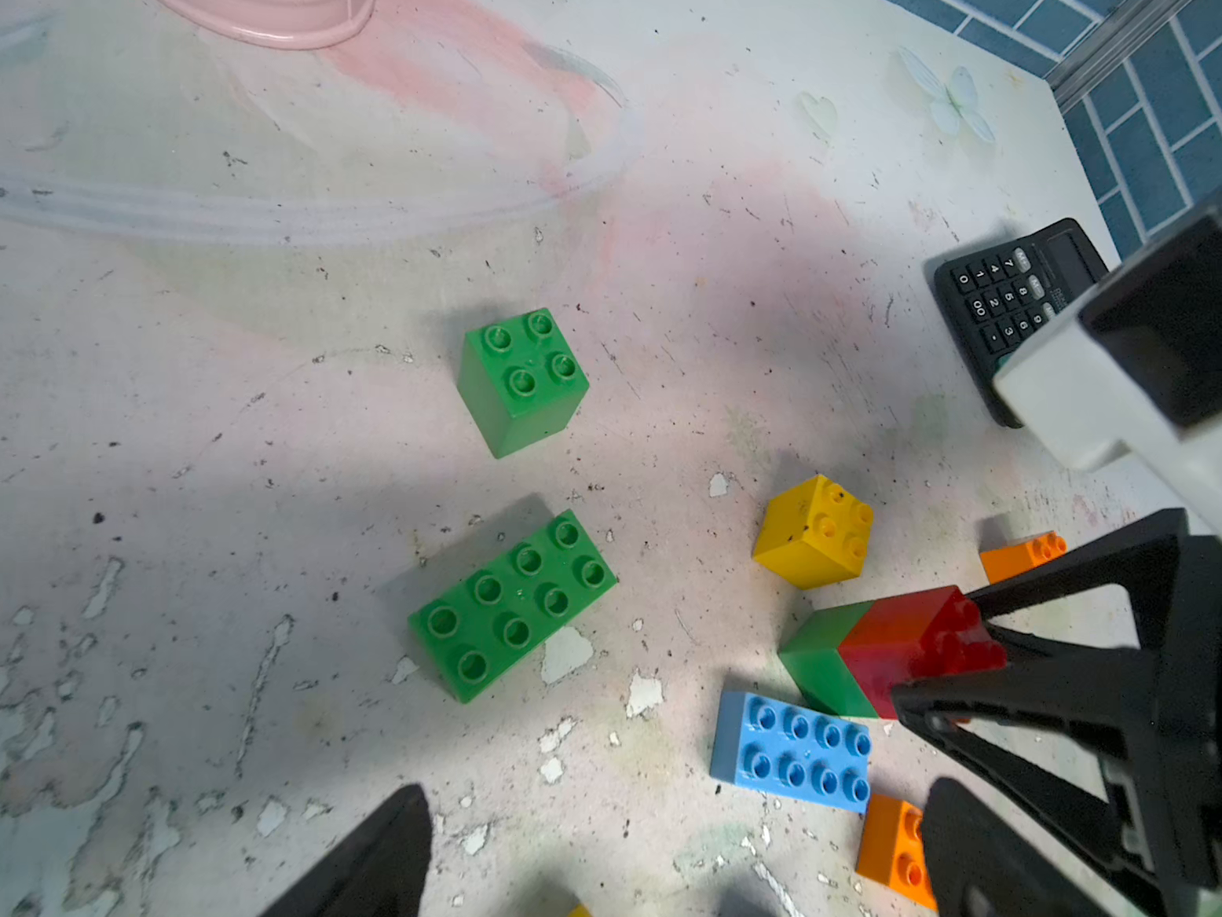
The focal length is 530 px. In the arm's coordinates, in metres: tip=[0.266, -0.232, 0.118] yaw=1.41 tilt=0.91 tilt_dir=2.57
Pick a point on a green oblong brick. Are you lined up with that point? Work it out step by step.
Green oblong brick: pixel (511, 603)
Spot straight below the gripper: (537, 740)
Offset right in the picture ≈ -0.017 m
Offset up in the picture ≈ 0.041 m
Picture right, in the arm's axes = (cos(yaw), sin(yaw)) = (cos(1.41), sin(1.41)) = (0.160, 0.987)
Picture up, in the arm's axes = (-sin(yaw), cos(yaw)) = (-0.987, 0.160)
Move = offset right × picture right + offset up × picture up = -0.017 × (0.160, 0.987) + 0.041 × (-0.987, 0.160) = (-0.043, -0.010) m
Goal = tip + move = (0.266, -0.232) + (-0.043, -0.010) = (0.223, -0.242) m
Length of the move = √((-0.043)² + (-0.010)²) = 0.044 m
Lined up (within 0.02 m)? 0.044 ≥ 0.02, so no
